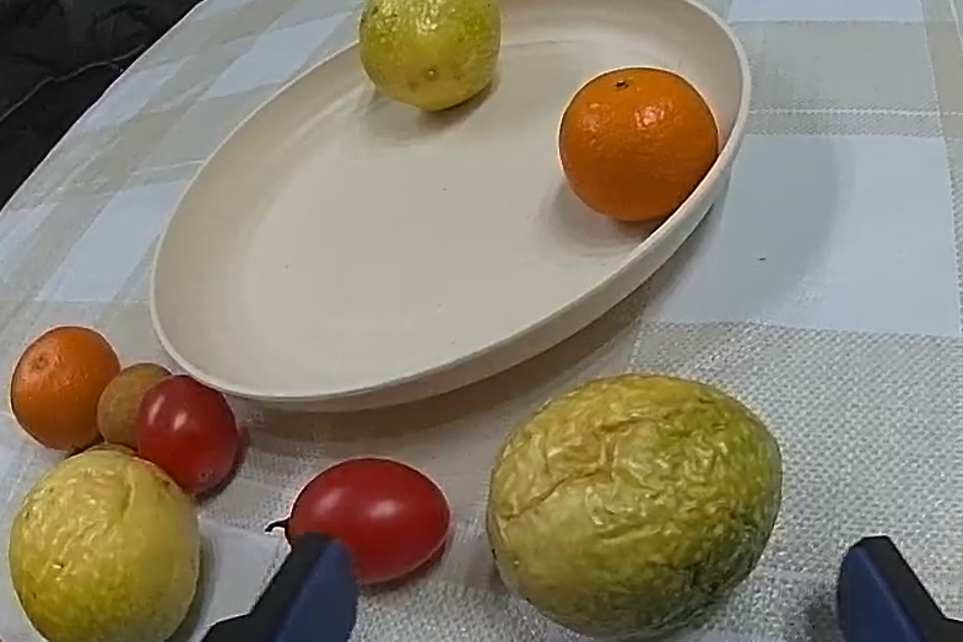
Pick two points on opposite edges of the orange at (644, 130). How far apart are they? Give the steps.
Actual size ≈ 4.1 cm
Edge pixels: (584, 202), (686, 80)
Size in pixels = √((686 − 584)² + (202 − 80)²) = 159 px
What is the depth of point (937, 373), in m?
0.154
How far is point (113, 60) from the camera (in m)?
0.748
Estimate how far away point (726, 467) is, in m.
0.113
